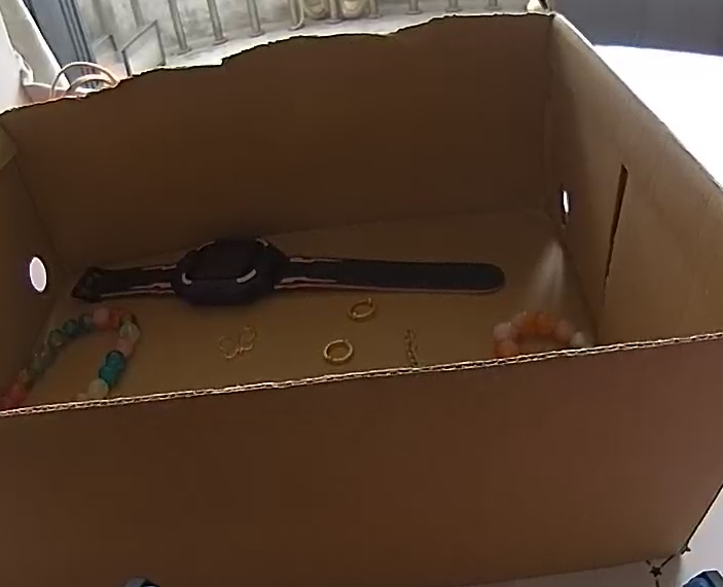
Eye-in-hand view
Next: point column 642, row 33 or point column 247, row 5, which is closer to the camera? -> point column 642, row 33
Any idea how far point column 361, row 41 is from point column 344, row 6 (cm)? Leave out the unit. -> 212.9
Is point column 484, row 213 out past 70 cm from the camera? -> nope
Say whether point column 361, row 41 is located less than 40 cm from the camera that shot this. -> yep
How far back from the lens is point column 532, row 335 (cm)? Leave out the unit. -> 26.8
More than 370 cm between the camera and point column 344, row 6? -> nope
